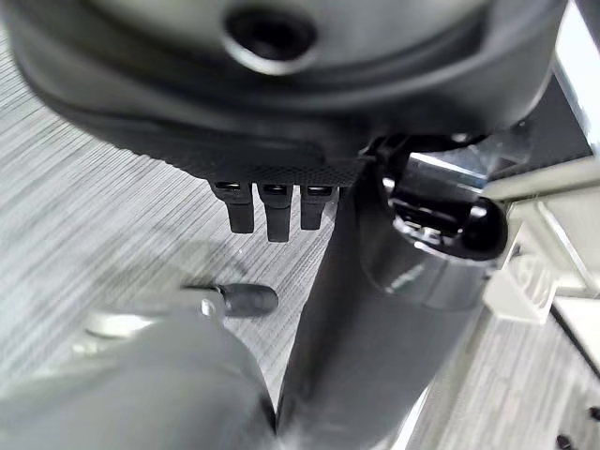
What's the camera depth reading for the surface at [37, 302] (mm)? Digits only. 513
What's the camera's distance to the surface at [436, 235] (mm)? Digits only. 72
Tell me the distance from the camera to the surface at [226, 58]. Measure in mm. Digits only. 45
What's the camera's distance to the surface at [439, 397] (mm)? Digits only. 850
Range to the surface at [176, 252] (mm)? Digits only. 605
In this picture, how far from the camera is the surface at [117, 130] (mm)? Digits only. 59
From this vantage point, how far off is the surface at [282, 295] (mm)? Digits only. 687
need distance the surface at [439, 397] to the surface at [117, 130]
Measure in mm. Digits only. 1026
